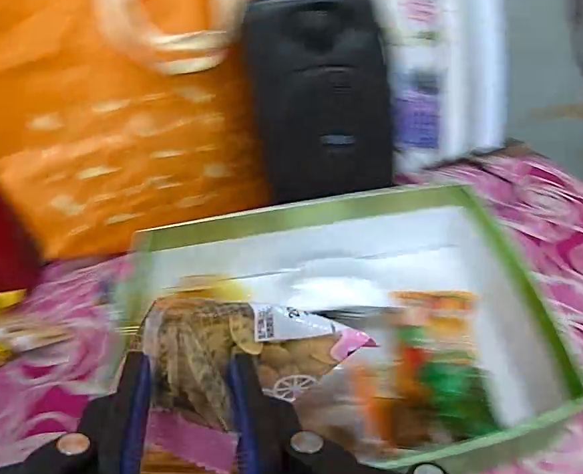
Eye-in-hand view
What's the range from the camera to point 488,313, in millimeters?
299
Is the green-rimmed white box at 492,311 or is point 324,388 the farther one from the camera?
green-rimmed white box at 492,311
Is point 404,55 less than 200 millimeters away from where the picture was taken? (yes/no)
no
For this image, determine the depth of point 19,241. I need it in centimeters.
38.5
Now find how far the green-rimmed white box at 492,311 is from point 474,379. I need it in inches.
3.5
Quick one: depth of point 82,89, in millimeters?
317
